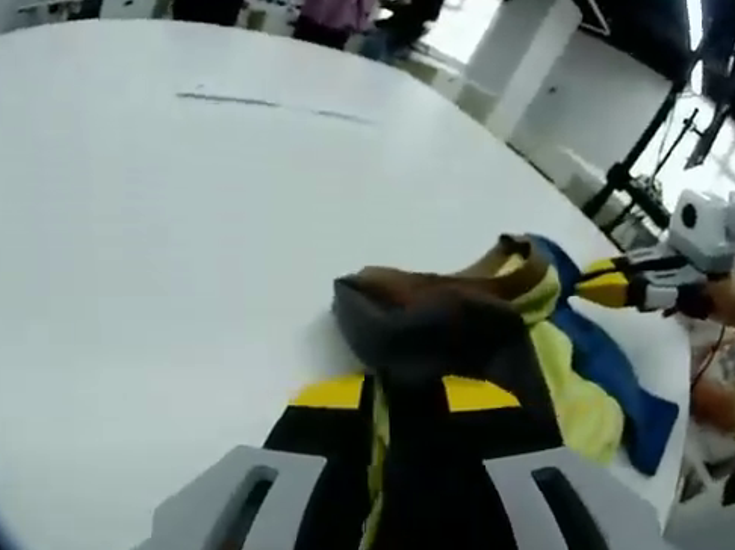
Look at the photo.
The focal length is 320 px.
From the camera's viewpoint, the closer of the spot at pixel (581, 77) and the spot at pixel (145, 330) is the spot at pixel (145, 330).
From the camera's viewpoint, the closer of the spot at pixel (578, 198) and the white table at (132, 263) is the white table at (132, 263).
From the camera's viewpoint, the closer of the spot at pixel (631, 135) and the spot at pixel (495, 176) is the spot at pixel (495, 176).
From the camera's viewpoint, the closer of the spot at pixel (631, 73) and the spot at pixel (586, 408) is the spot at pixel (586, 408).
